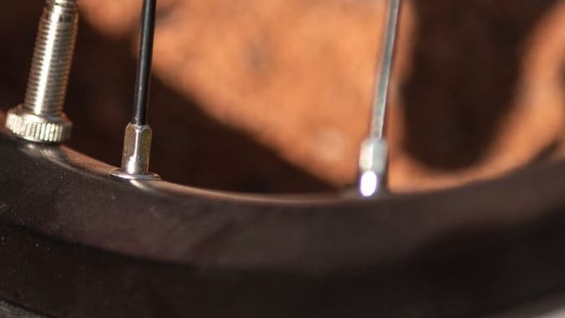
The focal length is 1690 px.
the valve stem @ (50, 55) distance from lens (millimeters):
278
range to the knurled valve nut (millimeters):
278
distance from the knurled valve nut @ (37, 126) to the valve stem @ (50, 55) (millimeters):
12
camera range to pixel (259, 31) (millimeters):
422
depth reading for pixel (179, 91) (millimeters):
415
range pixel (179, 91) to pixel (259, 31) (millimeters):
26
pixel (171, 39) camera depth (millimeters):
420
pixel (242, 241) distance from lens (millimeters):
259
